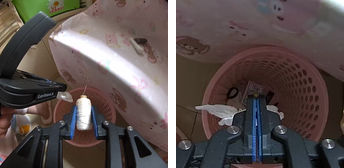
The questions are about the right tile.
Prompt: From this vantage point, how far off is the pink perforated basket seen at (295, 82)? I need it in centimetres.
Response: 37.9cm

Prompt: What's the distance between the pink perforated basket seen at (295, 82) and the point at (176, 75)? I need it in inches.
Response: 14.1in

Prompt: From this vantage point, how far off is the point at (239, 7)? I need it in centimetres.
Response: 9.5cm

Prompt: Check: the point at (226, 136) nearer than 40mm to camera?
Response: no

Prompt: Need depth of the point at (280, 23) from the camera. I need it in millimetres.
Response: 105mm

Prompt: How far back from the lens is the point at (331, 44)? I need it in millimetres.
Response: 113mm

